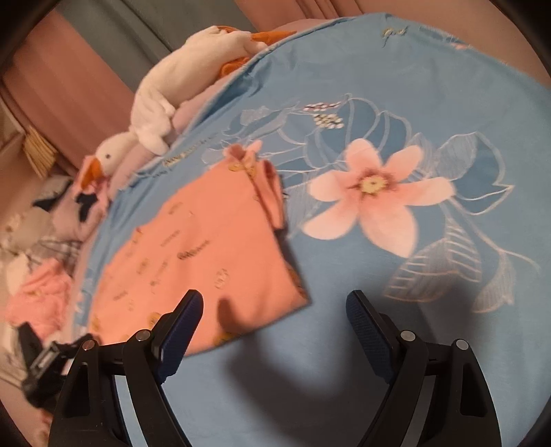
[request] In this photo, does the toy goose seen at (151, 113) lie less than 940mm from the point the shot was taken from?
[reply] yep
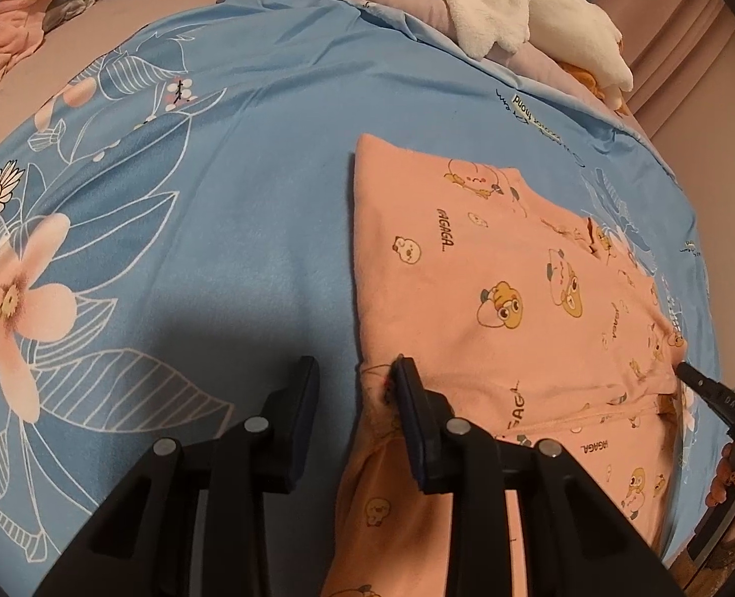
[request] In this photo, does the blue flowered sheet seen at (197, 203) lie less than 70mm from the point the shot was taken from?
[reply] nope
